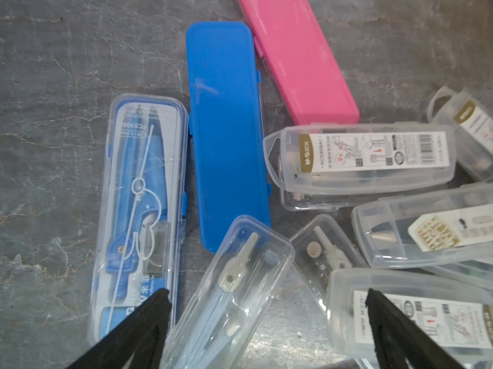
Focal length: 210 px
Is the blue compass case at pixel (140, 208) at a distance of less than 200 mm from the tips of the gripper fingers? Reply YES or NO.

YES

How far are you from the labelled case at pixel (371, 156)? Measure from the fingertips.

101 mm

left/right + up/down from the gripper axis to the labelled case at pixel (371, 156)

66 mm right, 41 mm up

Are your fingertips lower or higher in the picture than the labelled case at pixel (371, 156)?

lower

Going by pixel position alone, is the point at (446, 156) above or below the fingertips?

above

